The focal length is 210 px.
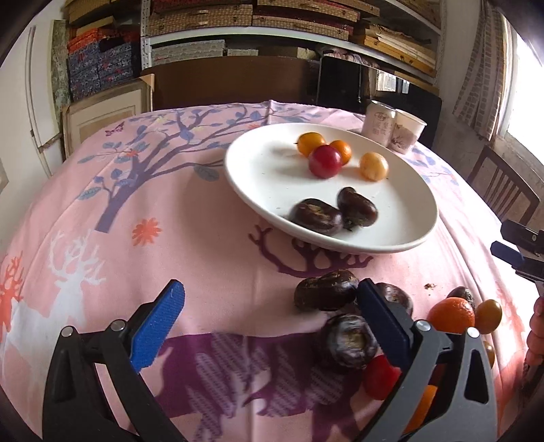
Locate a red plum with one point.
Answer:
[324,162]

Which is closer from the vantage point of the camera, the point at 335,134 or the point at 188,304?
the point at 188,304

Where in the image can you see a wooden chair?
(503,190)

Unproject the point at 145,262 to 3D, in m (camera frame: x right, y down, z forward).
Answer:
(-0.103, 0.033, 0.150)

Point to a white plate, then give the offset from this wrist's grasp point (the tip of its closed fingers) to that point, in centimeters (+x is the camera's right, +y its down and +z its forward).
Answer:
(258, 170), offset (-1.3, -9.8, 11.1)

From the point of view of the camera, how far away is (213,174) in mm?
244

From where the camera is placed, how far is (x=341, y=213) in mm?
164

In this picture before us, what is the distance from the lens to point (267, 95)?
94.6cm

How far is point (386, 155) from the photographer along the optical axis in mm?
279

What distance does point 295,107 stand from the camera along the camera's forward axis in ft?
1.595

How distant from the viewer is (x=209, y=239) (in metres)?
0.174

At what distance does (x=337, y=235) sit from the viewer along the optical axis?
17.4cm

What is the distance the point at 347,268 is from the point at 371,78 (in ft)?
3.841

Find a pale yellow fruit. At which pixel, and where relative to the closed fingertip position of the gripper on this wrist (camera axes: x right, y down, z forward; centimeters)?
[374, 166], offset (13.6, -10.9, 10.9)

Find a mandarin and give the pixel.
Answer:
(450, 314)

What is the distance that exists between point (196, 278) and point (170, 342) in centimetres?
5.3

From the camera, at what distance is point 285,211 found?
196mm

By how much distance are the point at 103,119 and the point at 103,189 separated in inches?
39.96

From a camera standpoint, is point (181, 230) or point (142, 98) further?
point (142, 98)

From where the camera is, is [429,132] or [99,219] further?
[429,132]

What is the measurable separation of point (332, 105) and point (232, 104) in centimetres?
72.6

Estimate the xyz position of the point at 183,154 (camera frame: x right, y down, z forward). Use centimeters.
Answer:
(-12.4, -10.0, 27.4)
